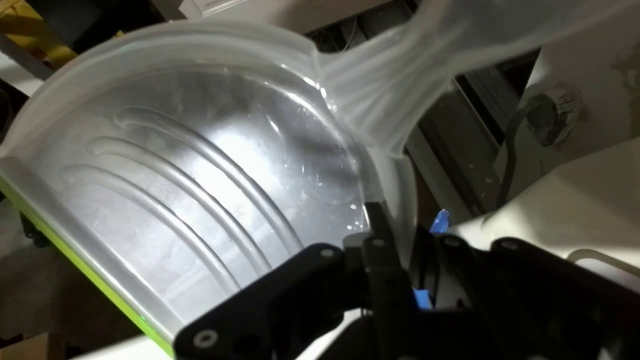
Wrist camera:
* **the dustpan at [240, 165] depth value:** 19.9 cm.
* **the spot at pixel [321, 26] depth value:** 138.0 cm.
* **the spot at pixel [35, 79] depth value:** 124.9 cm.
